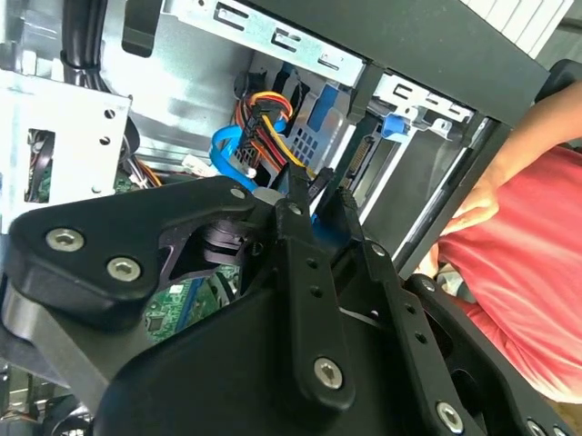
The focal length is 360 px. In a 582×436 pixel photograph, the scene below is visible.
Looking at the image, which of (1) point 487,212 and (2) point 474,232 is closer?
(1) point 487,212

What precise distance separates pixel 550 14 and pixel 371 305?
21.20 inches

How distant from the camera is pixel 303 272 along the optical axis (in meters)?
0.086

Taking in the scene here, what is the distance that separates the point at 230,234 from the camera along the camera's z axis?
0.109m

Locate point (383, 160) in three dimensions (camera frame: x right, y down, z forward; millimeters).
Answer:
(57, -34, 219)

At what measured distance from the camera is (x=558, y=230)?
25.02 inches

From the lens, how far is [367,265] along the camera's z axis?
0.112 m

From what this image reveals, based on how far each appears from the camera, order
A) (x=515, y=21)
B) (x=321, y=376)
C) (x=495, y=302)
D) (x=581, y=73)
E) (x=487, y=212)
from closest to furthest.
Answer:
(x=321, y=376) < (x=515, y=21) < (x=487, y=212) < (x=581, y=73) < (x=495, y=302)

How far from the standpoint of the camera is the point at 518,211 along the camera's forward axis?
2.246 feet

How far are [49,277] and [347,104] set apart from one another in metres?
0.178

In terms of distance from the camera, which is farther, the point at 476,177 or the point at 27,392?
the point at 27,392

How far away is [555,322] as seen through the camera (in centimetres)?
65.1

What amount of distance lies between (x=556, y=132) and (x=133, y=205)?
693 mm

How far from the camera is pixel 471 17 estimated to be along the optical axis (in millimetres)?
161

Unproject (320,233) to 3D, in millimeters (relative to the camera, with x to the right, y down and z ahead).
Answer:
(13, 7, 150)

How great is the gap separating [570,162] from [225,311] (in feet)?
2.598

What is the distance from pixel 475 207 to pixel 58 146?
513mm

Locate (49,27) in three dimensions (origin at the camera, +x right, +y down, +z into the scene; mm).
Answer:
(-124, -97, 184)

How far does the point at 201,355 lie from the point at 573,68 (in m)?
0.810

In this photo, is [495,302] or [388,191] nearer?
[388,191]

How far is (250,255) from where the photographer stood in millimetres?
113

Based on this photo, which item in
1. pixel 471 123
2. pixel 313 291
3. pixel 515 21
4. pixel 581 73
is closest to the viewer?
pixel 313 291

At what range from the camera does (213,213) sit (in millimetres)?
98
